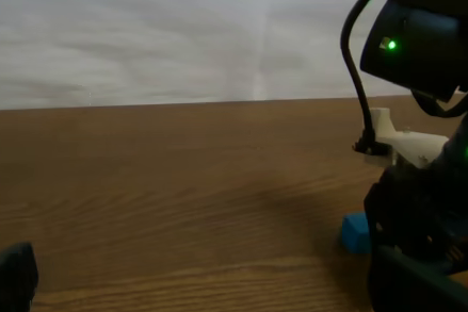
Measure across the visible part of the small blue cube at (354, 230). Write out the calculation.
Actual span ≈ 3.9 cm
Edge pixels: (352, 213), (357, 253)
Span in pixels = sqrt((357 - 352)^2 + (253 - 213)^2) = 40 px
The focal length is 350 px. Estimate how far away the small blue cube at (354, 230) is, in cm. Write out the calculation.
Distance from the camera = focal length * actual span / span in pixels = 350 * 3.9 / 40 = 34.1 cm
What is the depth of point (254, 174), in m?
0.462
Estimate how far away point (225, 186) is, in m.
0.435
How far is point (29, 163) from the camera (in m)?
0.458
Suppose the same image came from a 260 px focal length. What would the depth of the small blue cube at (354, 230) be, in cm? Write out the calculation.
Distance from the camera = focal length * actual span / span in pixels = 260 * 3.9 / 40 = 25.4 cm
